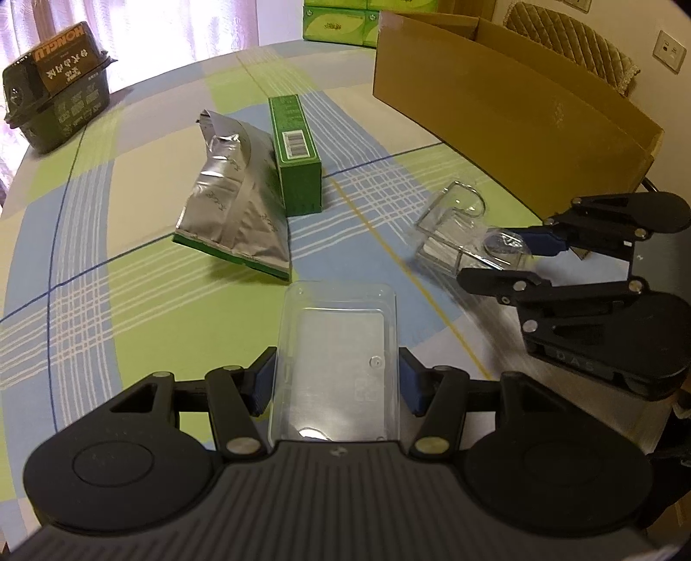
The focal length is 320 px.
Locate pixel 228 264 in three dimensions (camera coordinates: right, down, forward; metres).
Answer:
(-0.082, -0.009, 0.228)

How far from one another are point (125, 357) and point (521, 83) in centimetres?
37.8

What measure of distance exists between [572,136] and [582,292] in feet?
0.551

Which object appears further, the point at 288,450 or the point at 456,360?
the point at 456,360

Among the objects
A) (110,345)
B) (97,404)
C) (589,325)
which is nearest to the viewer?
(589,325)

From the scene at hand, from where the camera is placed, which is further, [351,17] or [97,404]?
[351,17]

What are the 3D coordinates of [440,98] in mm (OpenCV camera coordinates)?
(109, -194, 301)

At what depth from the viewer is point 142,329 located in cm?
19.4

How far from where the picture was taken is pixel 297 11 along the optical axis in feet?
3.089

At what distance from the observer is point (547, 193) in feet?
0.819

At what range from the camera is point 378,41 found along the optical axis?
320 mm

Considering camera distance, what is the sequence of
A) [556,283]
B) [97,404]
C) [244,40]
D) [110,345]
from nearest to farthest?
[97,404]
[110,345]
[556,283]
[244,40]

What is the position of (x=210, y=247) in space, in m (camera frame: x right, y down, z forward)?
(-0.081, -0.018, 0.190)

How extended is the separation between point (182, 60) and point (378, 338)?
148.9 centimetres

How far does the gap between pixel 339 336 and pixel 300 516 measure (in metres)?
0.100

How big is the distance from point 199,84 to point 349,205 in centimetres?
36.4

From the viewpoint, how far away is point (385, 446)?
6.2 cm

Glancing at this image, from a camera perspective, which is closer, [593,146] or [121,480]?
[121,480]

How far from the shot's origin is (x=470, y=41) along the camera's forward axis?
224 millimetres

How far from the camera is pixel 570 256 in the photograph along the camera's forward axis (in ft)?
0.817

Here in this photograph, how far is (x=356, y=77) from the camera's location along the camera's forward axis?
0.427 m

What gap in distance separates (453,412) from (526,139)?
270mm

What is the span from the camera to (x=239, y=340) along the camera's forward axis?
0.196m
